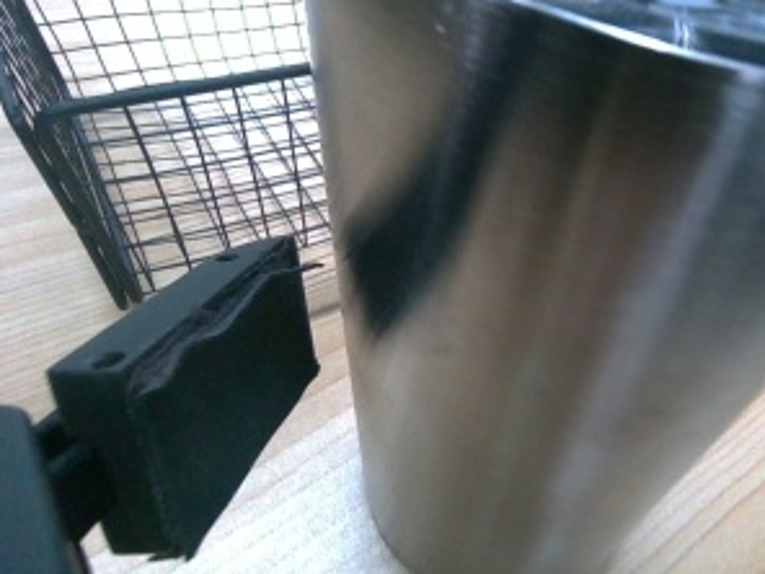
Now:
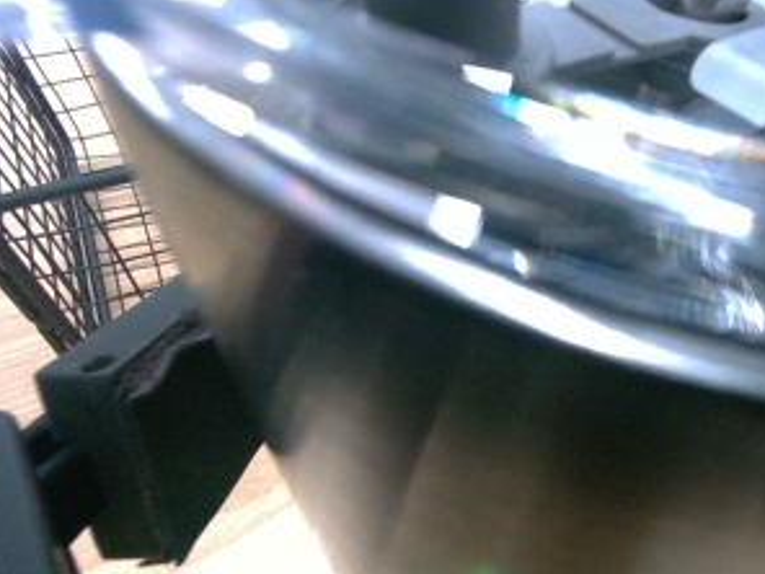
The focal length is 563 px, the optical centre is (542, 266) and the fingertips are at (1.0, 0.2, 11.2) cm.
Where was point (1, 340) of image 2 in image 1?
[17, 260]
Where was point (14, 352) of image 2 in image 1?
[30, 272]
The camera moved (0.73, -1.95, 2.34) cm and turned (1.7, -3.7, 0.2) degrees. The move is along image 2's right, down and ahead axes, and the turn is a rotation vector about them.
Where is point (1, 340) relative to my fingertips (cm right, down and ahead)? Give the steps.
Same point in image 1: (17, 260)
Lens distortion: small
Corrected for the turn = (17, 260) rotated by (-1.7, 3.7, -0.2) degrees = (81, 278)
Shift in x = 81 - 1 = 80 px
Pixels from centre = 81 - 542 = -461 px
Depth = (focal length · move right - pixels from centre · move ahead) / shift = (563 · 0.73 - (-461) · 2.34) / 80 = (410.99 - (-1078.74)) / 80 = 1489.73 / 80 = 18.6 cm
Right of the camera ≈ -18.1 cm
Down from the camera ≈ 2.4 cm
Offset = (right, down, depth) - fingertips = (-18.1, 2.4, 18.6) - (1.0, 0.2, 11.2) = (-19.1, 2.2, 7.4) cm
Between the fingers? no
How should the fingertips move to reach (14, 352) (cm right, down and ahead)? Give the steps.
Same point in image 1: (30, 272)
Lens distortion: small
Corrected for the turn = (30, 272) rotated by (-1.7, 3.7, -0.2) degrees = (93, 290)
Shift in x = 93 - 14 = 79 px
Pixels from centre = 93 - 542 = -449 px
Depth = (focal length · move right - pixels from centre · move ahead) / shift = (563 · 0.73 - (-449) · 2.34) / 79 = (410.99 - (-1050.66)) / 79 = 1461.65 / 79 = 18.5 cm
Right of the camera ≈ -17.6 cm
Down from the camera ≈ 2.9 cm
Offset = (right, down, depth) - fingertips = (-17.6, 2.9, 18.5) - (1.0, 0.2, 11.2) = (-18.6, 2.7, 7.3) cm
Between the fingers? no
